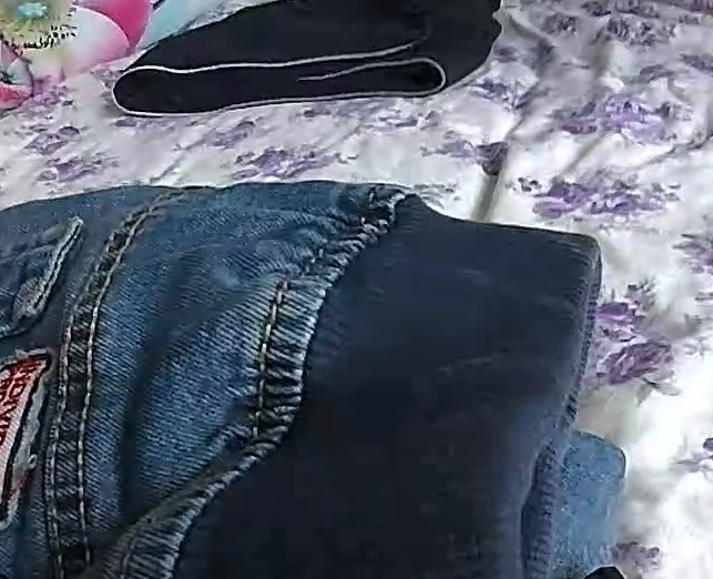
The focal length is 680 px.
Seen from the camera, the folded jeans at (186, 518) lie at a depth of 8.2 centimeters.
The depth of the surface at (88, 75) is 59.2 centimeters.
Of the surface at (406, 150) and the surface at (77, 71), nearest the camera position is the surface at (406, 150).
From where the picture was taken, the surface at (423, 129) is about 35.8 centimeters away.
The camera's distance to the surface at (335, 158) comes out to 33.3 centimeters.
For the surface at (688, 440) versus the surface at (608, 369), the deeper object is the surface at (608, 369).
